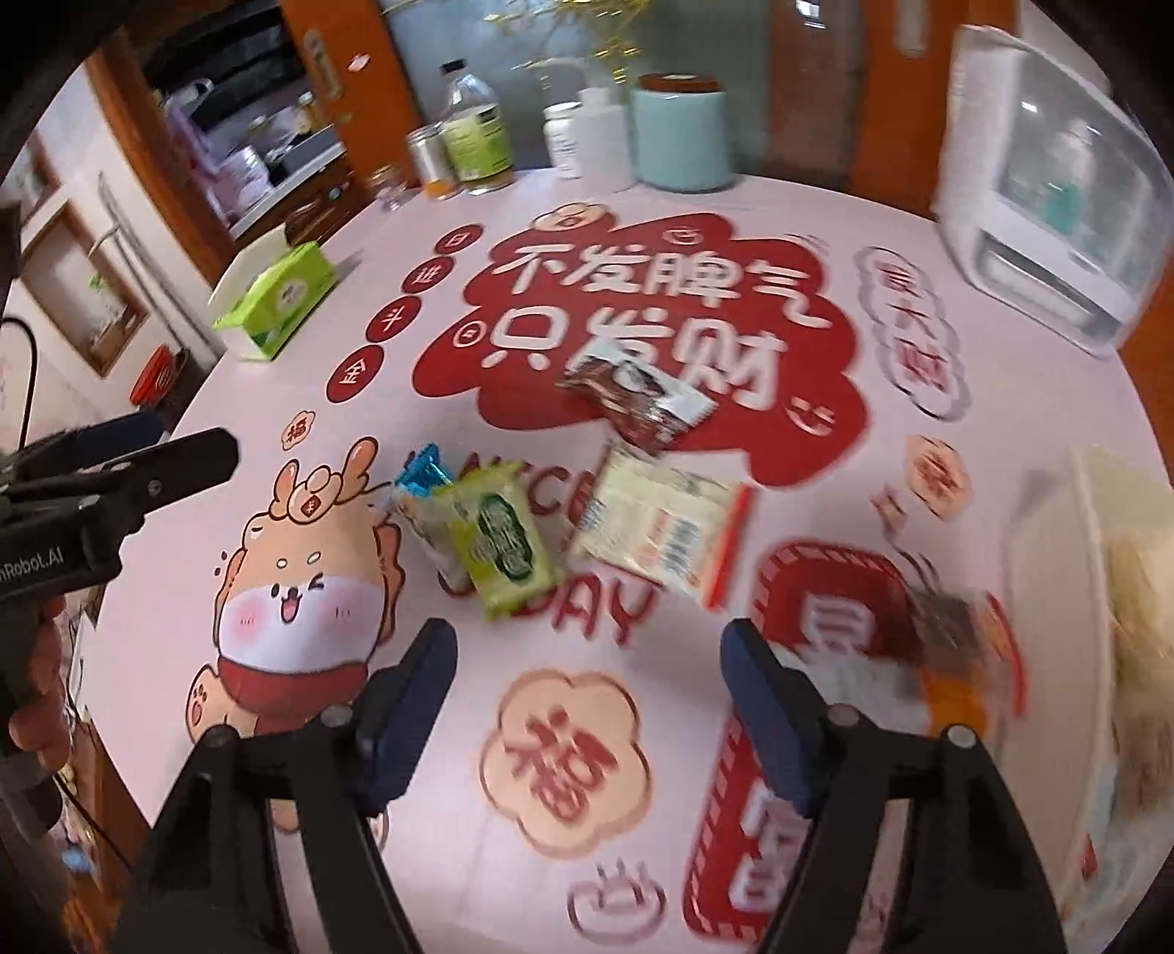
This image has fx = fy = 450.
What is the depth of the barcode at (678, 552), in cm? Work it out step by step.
Actual size: about 2.7 cm
Opposite edges: (672, 573), (688, 519)
Apparent size = sqrt((688 - 672)^2 + (573 - 519)^2) = 56 px
Distance = focal length * actual size / apparent size = 450 * 2.7 / 56 = 21.7 cm
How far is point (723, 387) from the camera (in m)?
0.261
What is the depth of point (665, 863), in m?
0.151
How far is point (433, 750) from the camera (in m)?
0.189
